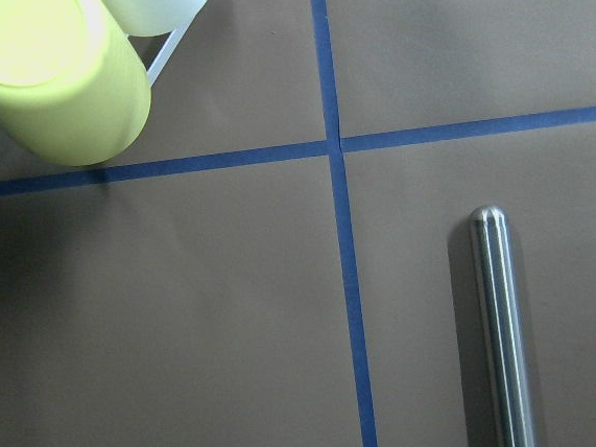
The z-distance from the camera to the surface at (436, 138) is 0.32 m.
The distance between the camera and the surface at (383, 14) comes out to 0.32 m.
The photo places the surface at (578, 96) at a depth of 0.31 m.
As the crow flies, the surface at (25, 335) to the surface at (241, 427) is 0.16 m.
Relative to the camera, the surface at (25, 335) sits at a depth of 0.33 m.
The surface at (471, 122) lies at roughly 0.32 m from the camera.
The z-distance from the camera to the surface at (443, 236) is 0.32 m.
